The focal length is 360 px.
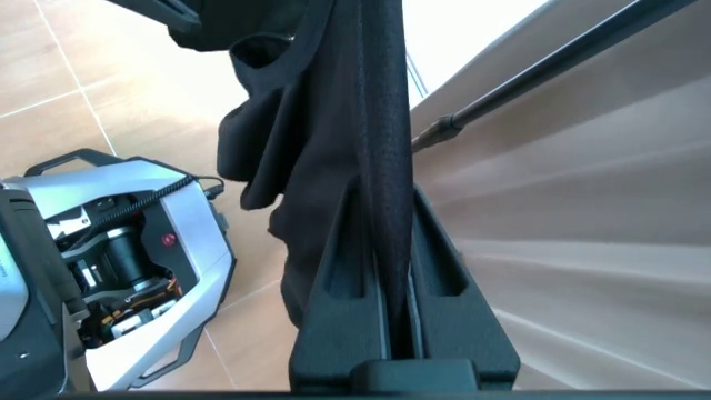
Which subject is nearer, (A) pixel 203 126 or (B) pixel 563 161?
(B) pixel 563 161

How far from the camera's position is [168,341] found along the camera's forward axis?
2.795 feet

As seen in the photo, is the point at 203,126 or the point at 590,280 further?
the point at 203,126

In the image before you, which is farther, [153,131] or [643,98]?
[153,131]

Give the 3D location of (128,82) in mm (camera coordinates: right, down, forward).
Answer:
(-677, -360, 1060)

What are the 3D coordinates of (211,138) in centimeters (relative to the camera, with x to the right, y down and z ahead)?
(-44.3, -20.0, 111.3)

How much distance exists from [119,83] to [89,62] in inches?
3.98

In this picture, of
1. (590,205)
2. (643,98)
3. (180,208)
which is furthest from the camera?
(180,208)

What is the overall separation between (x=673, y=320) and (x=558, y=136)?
342 mm

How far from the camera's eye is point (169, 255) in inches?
34.40

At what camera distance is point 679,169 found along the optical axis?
1.526 ft

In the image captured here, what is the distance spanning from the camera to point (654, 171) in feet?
1.625

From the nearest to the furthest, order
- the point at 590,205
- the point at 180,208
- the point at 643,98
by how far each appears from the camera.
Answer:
1. the point at 643,98
2. the point at 590,205
3. the point at 180,208

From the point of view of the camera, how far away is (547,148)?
0.642m

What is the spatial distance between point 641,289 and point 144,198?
103.7 cm

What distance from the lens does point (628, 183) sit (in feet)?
1.769

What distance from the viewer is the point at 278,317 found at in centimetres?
119.2

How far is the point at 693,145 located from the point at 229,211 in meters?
1.089

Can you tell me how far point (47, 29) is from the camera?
1.020m

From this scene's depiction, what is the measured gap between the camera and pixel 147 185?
853 mm

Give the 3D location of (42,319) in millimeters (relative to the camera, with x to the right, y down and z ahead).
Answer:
(-271, 102, 307)

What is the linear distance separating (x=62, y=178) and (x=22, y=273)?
2.145 feet

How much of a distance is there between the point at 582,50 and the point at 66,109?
1260mm
